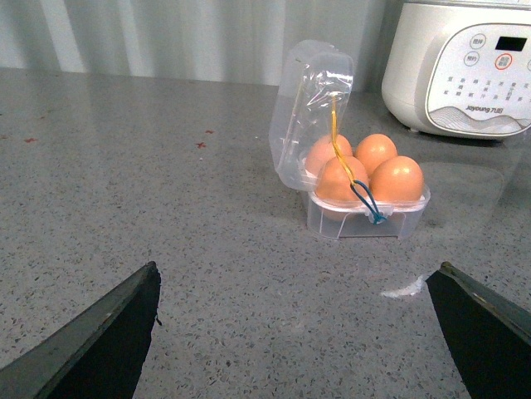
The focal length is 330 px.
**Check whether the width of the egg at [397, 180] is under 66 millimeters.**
Yes.

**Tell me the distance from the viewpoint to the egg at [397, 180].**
The depth is 253 millimeters.

